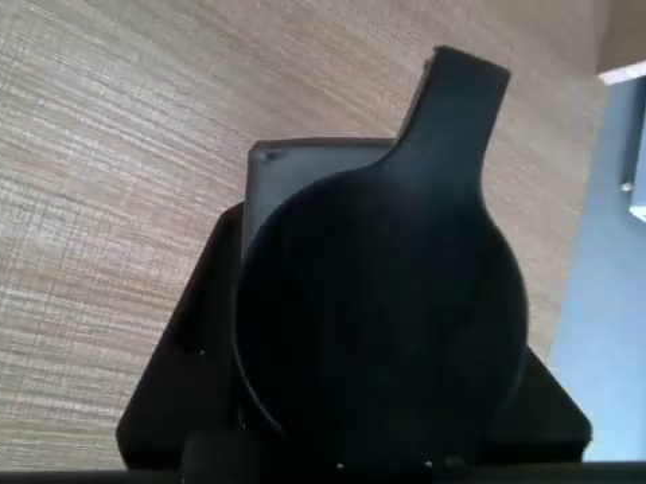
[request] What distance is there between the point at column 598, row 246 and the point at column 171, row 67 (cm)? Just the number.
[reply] 198.9
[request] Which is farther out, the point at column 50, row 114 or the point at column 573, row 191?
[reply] point at column 573, row 191
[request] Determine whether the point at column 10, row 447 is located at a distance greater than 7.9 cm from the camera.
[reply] yep
